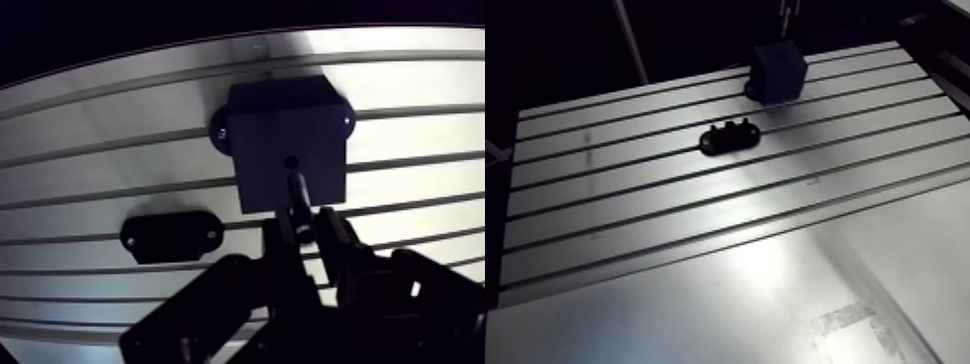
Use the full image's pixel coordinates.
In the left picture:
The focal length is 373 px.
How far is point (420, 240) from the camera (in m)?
0.368
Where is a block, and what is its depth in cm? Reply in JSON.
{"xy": [285, 121], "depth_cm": 22.4}
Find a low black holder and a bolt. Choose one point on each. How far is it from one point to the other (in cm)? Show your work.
Low black holder: pixel (172, 236), depth ~ 34.6 cm
Bolt: pixel (298, 197), depth ~ 18.8 cm
Gap in the image plane ~ 10.3 cm
Depth gap = 34.6 - 18.8 = 15.8 cm
Total distance = sqrt(gap in the image plane**2 + depth gap**2) = sqrt(10.3**2 + 15.8**2) = 18.9 cm
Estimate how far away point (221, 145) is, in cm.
29.9
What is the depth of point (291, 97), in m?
0.239
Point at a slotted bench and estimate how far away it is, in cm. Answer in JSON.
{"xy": [450, 126], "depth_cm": 29.4}
